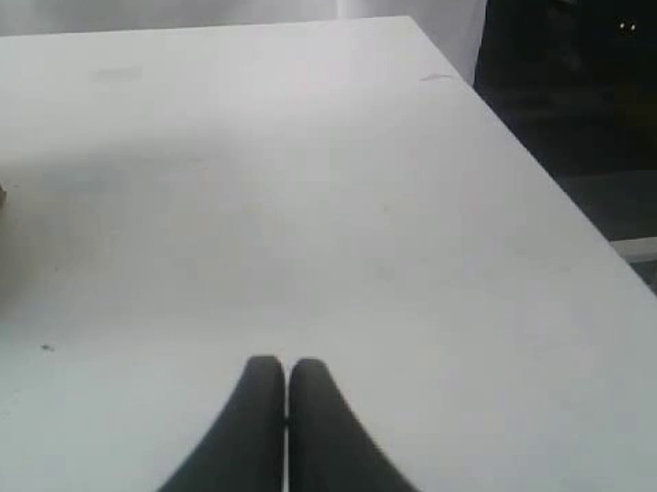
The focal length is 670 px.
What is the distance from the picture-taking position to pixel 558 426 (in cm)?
31.5

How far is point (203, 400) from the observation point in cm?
31.7

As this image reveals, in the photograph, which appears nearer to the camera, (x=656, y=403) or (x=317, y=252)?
(x=656, y=403)

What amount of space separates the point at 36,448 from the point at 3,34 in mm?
571

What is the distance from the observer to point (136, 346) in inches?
13.48

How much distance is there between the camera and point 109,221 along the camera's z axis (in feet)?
1.391

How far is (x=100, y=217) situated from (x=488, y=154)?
27.8 cm

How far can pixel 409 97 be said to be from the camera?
571 millimetres

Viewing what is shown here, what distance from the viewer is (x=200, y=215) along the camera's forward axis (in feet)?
1.415

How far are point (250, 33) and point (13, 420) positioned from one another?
0.477 m

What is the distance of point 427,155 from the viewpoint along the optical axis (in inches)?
19.61

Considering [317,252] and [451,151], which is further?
[451,151]

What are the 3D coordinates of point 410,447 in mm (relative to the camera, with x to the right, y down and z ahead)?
(36, 88, 302)

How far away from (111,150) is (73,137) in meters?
0.038

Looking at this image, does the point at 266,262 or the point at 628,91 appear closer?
the point at 266,262

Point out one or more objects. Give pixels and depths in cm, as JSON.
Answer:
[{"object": "white desk", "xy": [257, 176], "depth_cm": 47.1}]

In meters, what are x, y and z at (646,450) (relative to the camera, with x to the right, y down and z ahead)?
(0.137, 0.088, 0.307)

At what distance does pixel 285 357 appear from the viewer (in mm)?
341
